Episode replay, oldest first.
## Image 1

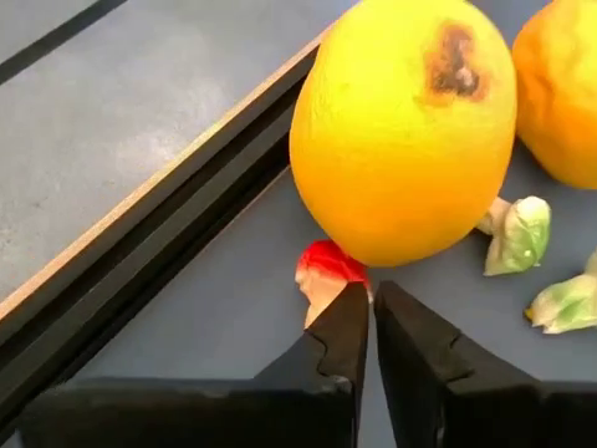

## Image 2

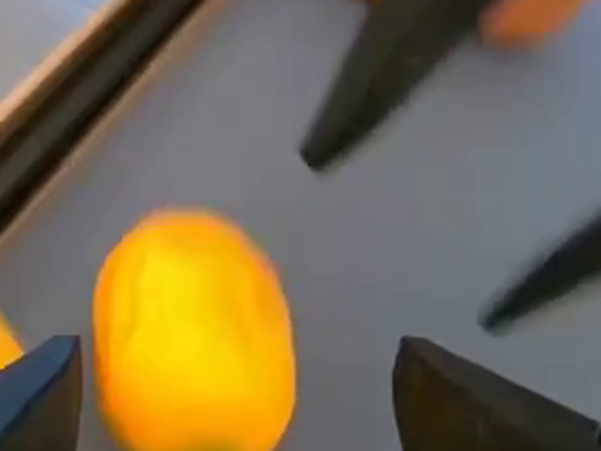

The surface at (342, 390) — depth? 224 millimetres
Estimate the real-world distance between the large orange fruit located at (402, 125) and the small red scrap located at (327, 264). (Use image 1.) 52 millimetres
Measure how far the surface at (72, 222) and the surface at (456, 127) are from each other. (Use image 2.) 166 millimetres
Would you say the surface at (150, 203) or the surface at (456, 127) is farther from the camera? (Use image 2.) The surface at (456, 127)
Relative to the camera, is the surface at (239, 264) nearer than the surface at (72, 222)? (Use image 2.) Yes
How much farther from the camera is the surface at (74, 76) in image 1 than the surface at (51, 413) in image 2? 1220 millimetres
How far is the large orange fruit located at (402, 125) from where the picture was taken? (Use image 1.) 94 millimetres
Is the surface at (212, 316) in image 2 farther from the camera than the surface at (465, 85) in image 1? Yes
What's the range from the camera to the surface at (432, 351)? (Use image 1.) 65 millimetres
